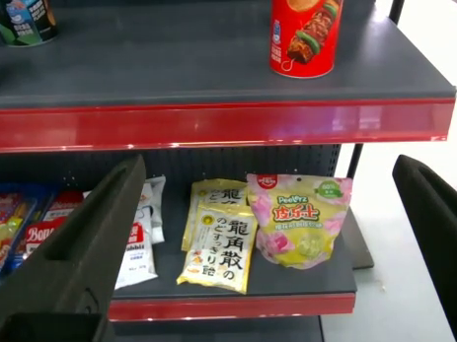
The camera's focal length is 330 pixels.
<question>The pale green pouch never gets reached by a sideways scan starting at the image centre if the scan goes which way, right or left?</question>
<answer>Left</answer>
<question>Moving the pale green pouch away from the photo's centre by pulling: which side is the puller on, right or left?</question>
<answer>Right</answer>
